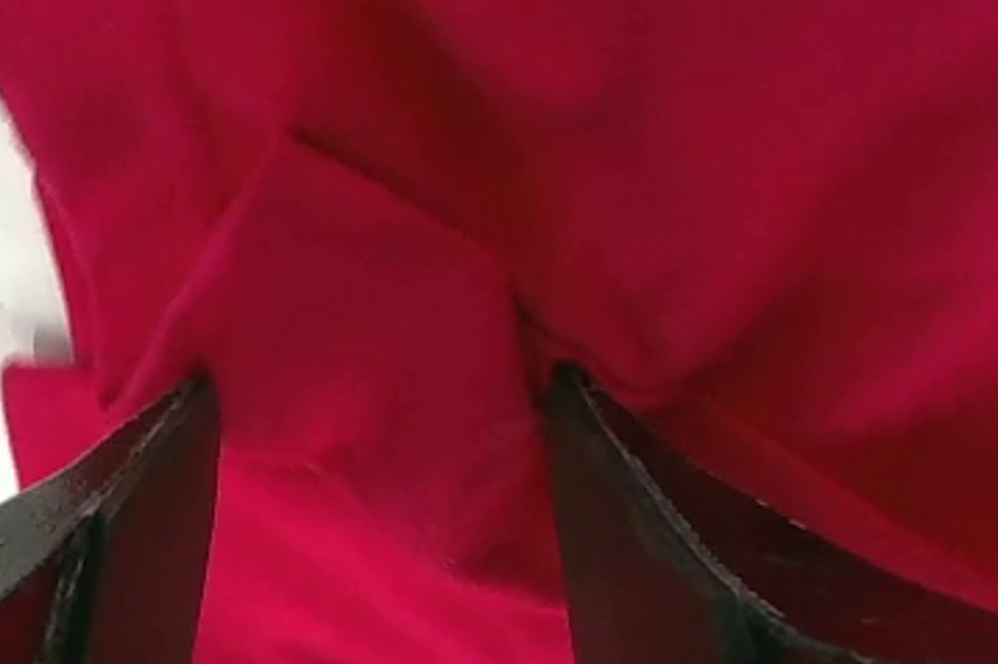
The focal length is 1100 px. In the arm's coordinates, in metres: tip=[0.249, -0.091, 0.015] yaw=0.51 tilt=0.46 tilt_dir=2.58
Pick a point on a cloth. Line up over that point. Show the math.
Cloth: pixel (862, 154)
Where the gripper would land: (380, 408)
Gap right in the picture ≈ 0.054 m
Gap up in the picture ≈ 0.042 m
Picture right, in the arm's axes = (cos(yaw), sin(yaw)) = (cos(0.51), sin(0.51)) = (0.873, 0.488)
Picture up, in the arm's axes = (-sin(yaw), cos(yaw)) = (-0.488, 0.873)
Move = gap right · picture right + gap up · picture up = 0.054 · (0.873, 0.488) + 0.042 · (-0.488, 0.873) = (0.027, 0.063) m
Goal = tip + move = (0.249, -0.091) + (0.027, 0.063) = (0.276, -0.028) m
Distance to move = √(0.027² + 0.063²) = 0.069 m
Lined up before the move (within 0.02 m)? 0.069 ≥ 0.02, so no
